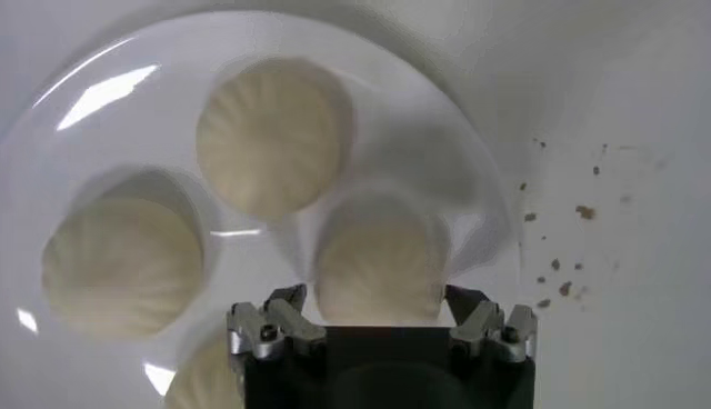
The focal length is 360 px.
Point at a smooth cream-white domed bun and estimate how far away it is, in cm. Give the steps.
Pixel: (122, 257)
Endpoints: (122, 198), (122, 337)
Span in the image = 337 - 198 = 139 px
Real span: about 7.8 cm
Distance from the camera = focal length * real span / span in the image = 360 * 7.8 / 139 = 20.2 cm
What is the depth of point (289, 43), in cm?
20.2
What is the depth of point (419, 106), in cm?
21.6
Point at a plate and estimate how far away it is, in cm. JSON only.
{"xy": [100, 141], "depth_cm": 20.8}
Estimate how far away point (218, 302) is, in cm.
24.1
